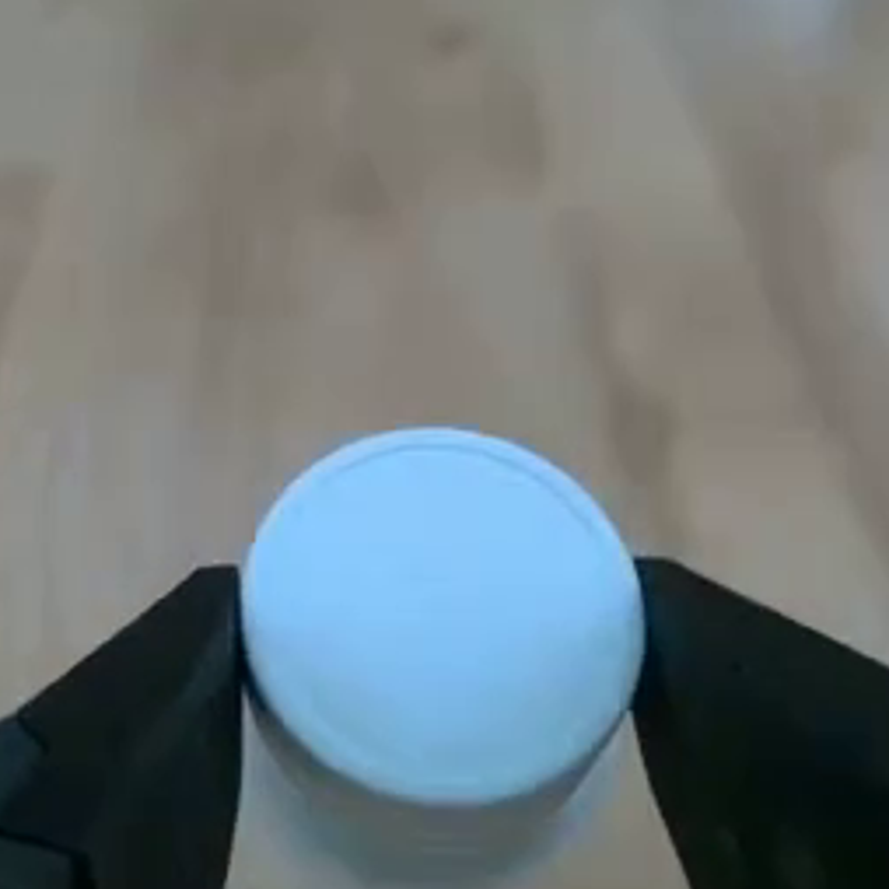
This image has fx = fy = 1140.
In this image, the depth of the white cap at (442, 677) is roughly 4 in.
